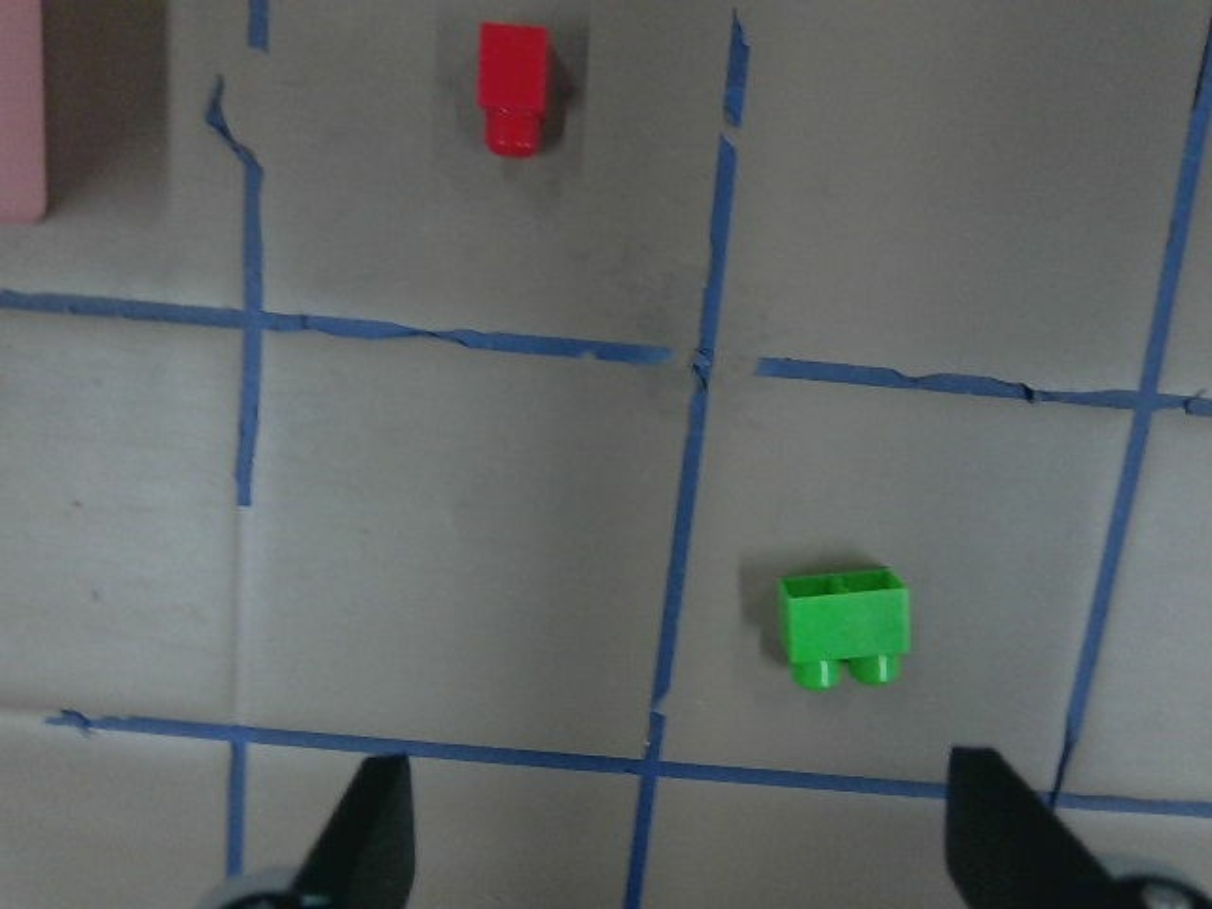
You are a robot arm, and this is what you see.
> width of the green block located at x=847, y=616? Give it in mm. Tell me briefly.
The breadth of the green block located at x=847, y=616 is about 65 millimetres.
